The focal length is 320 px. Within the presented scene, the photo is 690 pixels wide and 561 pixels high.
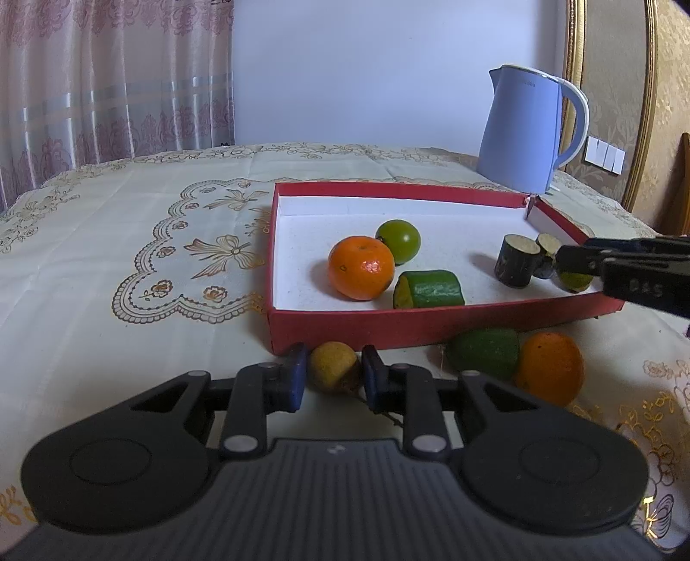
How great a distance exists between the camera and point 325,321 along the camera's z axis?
6.21 inches

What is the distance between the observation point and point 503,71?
438 millimetres

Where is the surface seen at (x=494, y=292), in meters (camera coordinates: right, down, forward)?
(0.125, 0.015, 0.233)

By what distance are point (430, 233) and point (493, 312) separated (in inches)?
5.89

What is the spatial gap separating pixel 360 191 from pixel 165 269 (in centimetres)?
20.0

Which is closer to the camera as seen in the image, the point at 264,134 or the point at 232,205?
the point at 232,205

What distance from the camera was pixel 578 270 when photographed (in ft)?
0.551

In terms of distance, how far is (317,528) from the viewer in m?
0.039

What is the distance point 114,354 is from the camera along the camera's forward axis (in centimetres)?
15.6

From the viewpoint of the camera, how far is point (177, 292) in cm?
20.9

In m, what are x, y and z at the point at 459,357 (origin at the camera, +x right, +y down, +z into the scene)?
(0.067, 0.045, 0.160)

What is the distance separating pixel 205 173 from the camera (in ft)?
1.430

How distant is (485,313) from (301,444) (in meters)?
0.142

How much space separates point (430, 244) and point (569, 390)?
0.616 ft

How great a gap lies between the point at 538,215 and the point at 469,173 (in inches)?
8.86

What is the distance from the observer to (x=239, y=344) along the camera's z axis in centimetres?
17.5

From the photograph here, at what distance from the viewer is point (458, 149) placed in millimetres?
1075

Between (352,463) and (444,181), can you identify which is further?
(444,181)

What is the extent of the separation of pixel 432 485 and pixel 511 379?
129 mm

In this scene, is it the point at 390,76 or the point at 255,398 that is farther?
the point at 390,76

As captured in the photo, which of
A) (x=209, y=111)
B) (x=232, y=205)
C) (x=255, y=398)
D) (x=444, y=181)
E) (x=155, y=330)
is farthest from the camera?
(x=209, y=111)

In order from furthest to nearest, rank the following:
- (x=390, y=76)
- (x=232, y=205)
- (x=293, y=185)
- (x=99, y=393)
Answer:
(x=390, y=76)
(x=232, y=205)
(x=293, y=185)
(x=99, y=393)

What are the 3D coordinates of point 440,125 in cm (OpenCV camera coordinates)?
(38.3, -54.0, 104.4)
